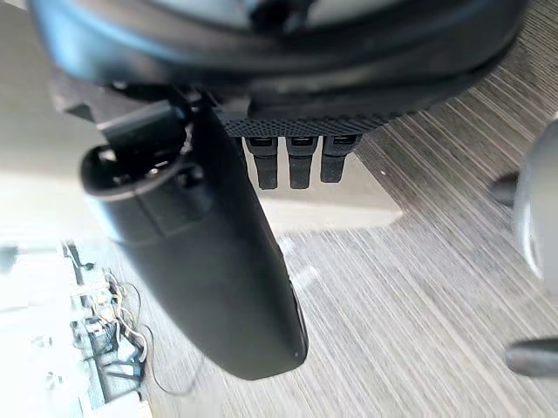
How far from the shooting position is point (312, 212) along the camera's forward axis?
0.978 ft

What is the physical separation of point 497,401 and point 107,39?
762mm

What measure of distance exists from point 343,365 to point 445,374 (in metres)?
0.246

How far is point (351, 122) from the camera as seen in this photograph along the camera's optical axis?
77 mm

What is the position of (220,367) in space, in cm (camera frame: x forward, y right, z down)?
(7.4, -1.8, 4.3)

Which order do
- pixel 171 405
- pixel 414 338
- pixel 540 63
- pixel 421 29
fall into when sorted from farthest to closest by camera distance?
1. pixel 171 405
2. pixel 414 338
3. pixel 540 63
4. pixel 421 29

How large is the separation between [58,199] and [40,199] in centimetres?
1.0

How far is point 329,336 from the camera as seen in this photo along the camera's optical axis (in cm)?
74.2

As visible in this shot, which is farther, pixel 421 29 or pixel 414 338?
pixel 414 338

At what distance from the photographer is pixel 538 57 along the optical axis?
0.466m

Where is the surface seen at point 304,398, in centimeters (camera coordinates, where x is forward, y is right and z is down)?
(79.4, 6.1, 55.3)

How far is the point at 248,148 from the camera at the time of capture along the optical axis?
123mm

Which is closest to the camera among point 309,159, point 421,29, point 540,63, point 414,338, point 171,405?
point 421,29

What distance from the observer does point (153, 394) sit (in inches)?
52.99

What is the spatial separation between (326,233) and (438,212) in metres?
0.281

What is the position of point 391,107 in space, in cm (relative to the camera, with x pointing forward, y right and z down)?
(5.6, 2.3, -2.3)

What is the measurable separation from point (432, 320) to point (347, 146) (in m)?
0.610

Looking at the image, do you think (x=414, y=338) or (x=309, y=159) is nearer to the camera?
(x=309, y=159)

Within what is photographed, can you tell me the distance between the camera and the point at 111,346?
1.554 metres

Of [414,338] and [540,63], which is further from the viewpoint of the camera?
[414,338]

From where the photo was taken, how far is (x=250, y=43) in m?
0.042

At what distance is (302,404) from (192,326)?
91.9cm

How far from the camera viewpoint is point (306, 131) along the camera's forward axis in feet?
0.300
